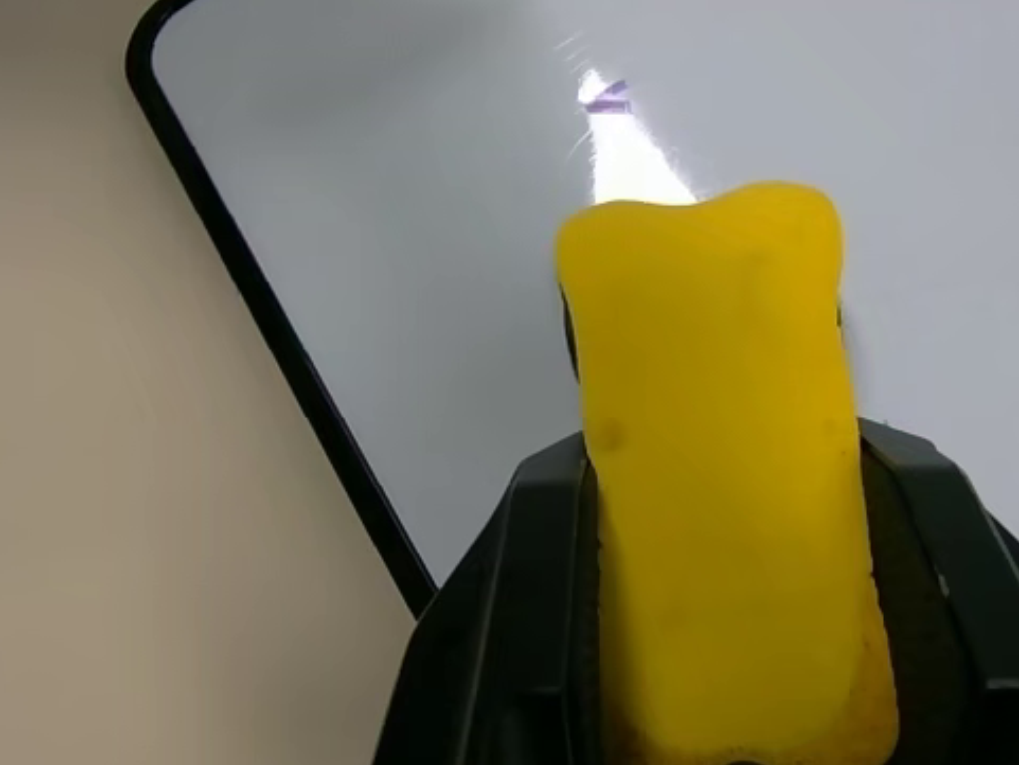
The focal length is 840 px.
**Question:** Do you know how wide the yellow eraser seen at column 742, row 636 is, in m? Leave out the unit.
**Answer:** 0.03

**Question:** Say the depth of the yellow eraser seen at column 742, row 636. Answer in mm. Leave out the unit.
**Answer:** 79

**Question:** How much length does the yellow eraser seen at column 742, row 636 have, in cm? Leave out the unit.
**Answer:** 6

